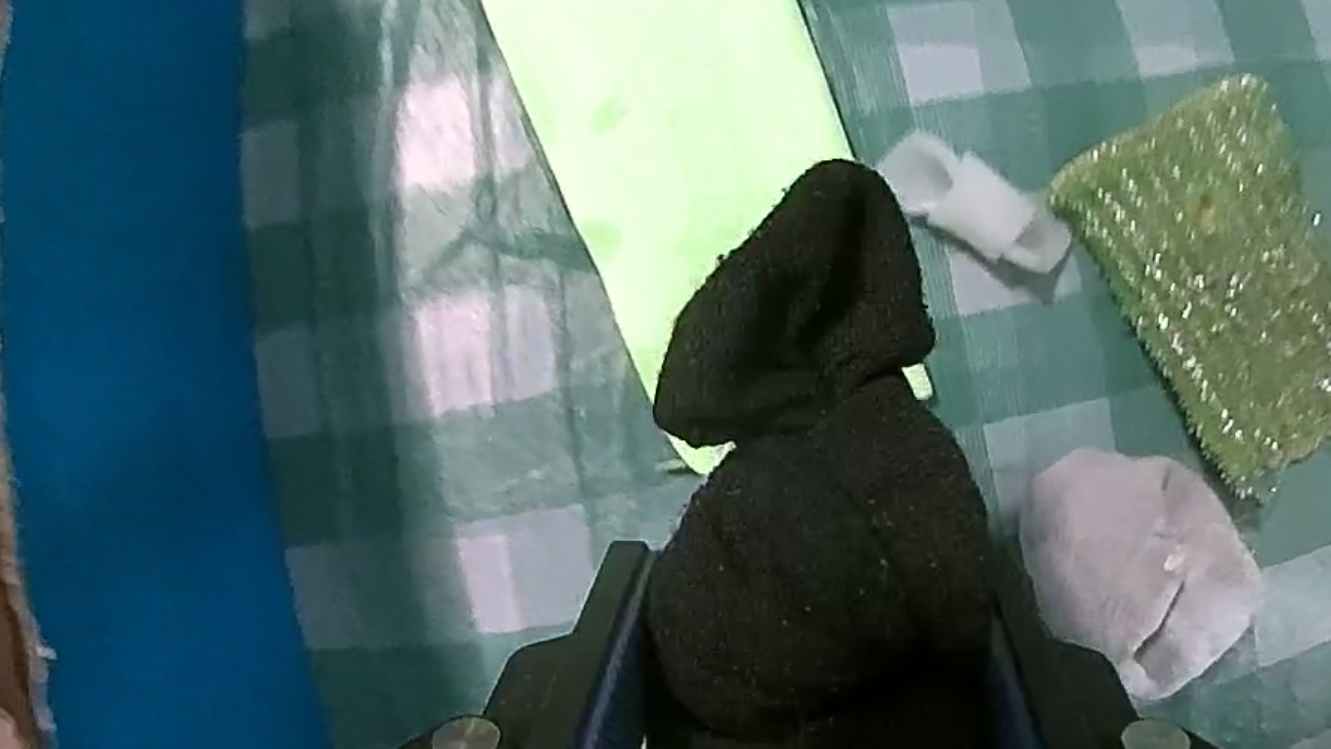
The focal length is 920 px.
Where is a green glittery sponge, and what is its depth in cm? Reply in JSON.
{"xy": [1229, 279], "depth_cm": 22.9}
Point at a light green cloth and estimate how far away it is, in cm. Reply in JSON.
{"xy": [661, 69], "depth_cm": 23.5}
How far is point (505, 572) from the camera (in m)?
0.222
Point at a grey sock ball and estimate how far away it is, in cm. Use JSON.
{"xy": [1140, 563], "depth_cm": 18.9}
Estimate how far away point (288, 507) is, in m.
0.219
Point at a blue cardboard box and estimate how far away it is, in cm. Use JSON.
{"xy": [122, 279], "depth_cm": 15.7}
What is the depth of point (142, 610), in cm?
14.2
